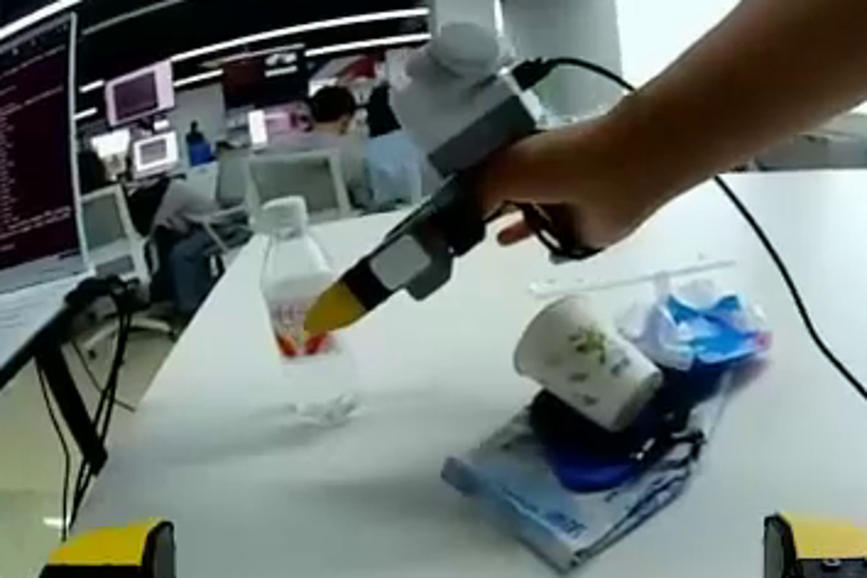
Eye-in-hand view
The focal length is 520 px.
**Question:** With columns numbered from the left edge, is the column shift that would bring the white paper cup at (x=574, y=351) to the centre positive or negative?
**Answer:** Negative.

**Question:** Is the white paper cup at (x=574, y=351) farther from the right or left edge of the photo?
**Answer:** Left.

